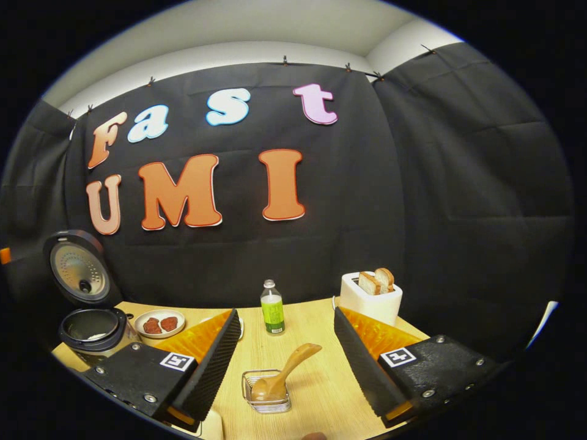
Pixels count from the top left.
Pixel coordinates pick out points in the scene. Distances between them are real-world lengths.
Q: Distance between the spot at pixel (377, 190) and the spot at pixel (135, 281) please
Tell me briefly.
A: They're about 1209mm apart.
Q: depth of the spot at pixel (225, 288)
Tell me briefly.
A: 712mm.
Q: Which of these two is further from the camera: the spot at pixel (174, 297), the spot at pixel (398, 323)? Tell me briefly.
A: The spot at pixel (174, 297) is farther.
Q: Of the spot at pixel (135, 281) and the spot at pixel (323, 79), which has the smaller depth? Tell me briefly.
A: Pretty sure it's the spot at pixel (135, 281).
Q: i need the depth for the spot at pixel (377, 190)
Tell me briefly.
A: Close to 797mm.
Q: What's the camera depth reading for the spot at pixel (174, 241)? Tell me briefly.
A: 662mm or so.
